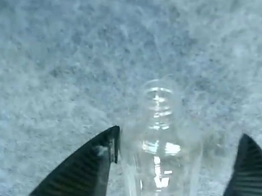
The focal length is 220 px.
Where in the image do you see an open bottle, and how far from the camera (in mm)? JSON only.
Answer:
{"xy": [159, 102], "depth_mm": 124}

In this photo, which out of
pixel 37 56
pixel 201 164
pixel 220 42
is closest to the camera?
pixel 220 42

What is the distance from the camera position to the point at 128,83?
121mm

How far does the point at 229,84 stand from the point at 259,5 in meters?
0.038

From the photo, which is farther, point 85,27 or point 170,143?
point 170,143

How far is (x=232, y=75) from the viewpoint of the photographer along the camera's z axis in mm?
108

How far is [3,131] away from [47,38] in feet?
0.277

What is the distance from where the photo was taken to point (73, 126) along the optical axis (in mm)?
146

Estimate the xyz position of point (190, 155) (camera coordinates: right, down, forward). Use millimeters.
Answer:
(36, 35, 137)

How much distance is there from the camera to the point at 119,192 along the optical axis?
176mm

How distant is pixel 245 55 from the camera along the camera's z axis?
101 millimetres

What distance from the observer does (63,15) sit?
4.19 inches

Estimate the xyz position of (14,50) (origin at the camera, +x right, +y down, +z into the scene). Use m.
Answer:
(-0.062, -0.025, 0.122)

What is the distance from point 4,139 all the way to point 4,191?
2.81 inches

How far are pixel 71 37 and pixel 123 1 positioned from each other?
0.032m

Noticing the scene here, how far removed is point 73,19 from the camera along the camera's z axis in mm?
107

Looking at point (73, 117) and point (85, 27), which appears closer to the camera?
point (85, 27)

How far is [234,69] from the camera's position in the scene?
4.17 inches
